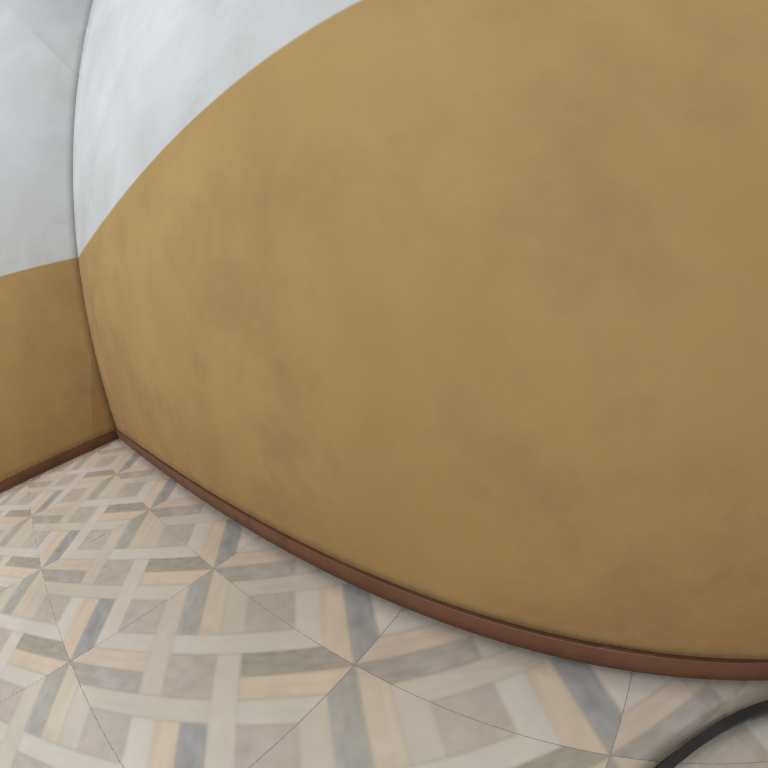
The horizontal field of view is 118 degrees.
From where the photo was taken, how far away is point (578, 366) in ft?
1.016

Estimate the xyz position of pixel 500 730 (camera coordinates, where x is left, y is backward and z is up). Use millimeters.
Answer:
(-152, -319, -452)

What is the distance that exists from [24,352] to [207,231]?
1.379 meters

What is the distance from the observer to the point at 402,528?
513 mm

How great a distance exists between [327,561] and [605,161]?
0.731 meters

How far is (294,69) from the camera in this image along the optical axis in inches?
14.34

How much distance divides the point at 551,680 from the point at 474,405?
0.426m

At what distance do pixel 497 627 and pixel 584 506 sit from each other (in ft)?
0.864

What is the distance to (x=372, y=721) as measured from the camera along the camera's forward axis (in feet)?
1.185

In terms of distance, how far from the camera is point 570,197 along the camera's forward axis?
0.265m

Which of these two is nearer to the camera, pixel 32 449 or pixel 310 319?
pixel 310 319

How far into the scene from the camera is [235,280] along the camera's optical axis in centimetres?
55.6

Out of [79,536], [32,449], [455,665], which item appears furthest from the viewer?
[32,449]

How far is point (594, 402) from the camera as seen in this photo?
0.310m

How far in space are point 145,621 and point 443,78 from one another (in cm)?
96.7

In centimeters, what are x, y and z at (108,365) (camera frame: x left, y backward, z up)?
(115.1, -126.2, 7.7)

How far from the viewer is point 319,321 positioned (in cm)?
47.6

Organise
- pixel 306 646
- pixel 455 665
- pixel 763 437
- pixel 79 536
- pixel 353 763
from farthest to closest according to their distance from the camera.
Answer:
pixel 79 536, pixel 306 646, pixel 455 665, pixel 353 763, pixel 763 437

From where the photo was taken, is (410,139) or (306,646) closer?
(410,139)

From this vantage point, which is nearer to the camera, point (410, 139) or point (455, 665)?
point (410, 139)

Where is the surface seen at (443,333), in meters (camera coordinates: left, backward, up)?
(-0.062, -0.381, 0.052)

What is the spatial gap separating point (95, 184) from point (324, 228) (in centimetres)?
120.2

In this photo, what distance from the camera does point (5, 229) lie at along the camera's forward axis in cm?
91.6
